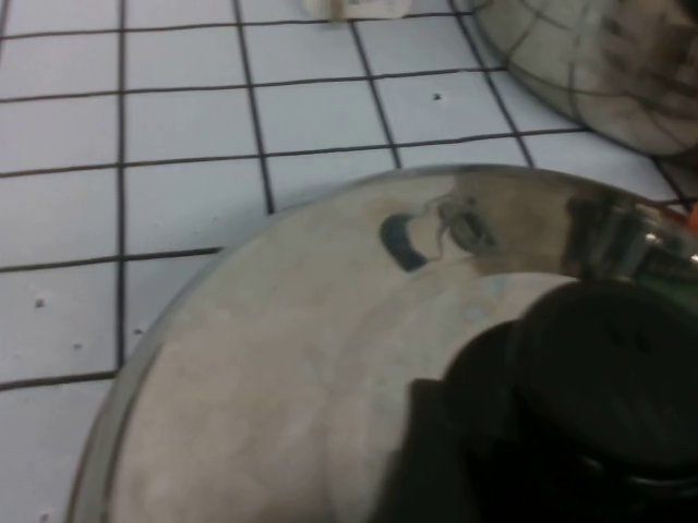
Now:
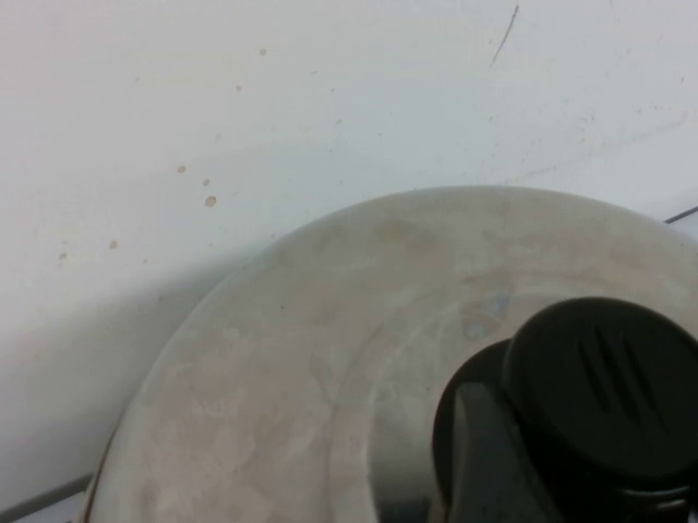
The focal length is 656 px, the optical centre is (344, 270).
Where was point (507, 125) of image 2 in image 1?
out of view
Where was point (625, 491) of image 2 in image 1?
on the gripper
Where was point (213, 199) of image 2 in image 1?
out of view
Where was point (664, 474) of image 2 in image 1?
on the gripper
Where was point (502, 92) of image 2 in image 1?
out of view
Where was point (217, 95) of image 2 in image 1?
out of view
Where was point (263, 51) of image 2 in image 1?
out of view
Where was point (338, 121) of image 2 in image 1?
out of view
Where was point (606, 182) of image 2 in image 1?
out of view
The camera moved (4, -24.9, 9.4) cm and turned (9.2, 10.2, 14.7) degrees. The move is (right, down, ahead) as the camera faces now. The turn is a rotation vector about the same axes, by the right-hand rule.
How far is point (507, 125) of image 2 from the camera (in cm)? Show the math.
In image 1: out of view, so can't triangulate
Estimated depth ≈ 35.6 cm
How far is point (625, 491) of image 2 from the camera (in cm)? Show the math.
In image 1: it moves with the camera, so can't triangulate
Estimated depth ≈ 9.4 cm
